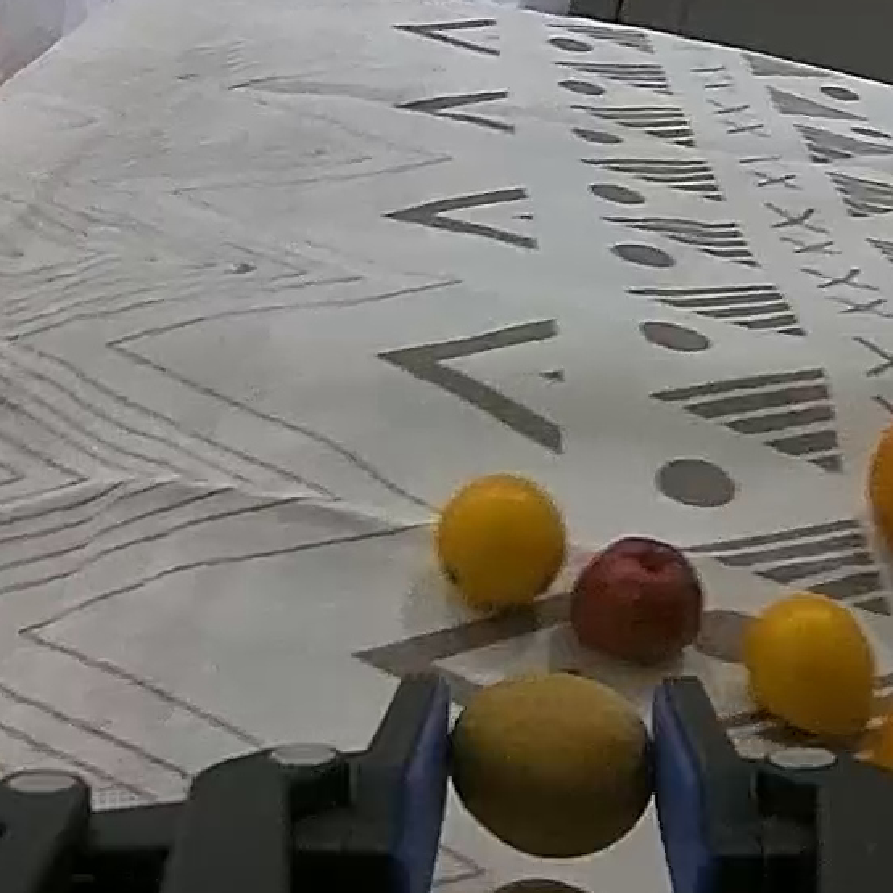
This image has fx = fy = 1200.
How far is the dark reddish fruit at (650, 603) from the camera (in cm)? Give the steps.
Real span ≈ 2.4 cm
Edges: (576, 579), (700, 620)
Span in the image = √((700 - 576)² + (620 - 579)²) = 131 px
Depth = focal length × real span / span in the image = 1200 × 2.4 / 131 = 22.0 cm
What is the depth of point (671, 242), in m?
0.359
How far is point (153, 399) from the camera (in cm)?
25.3
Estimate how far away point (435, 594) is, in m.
0.228
